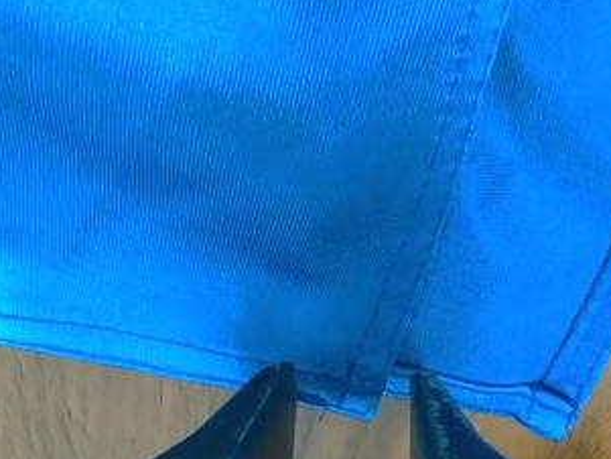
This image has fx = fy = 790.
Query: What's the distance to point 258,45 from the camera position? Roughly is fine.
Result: 0.12 meters
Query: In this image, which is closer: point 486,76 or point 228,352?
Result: point 486,76
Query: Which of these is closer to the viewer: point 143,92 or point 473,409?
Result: point 143,92
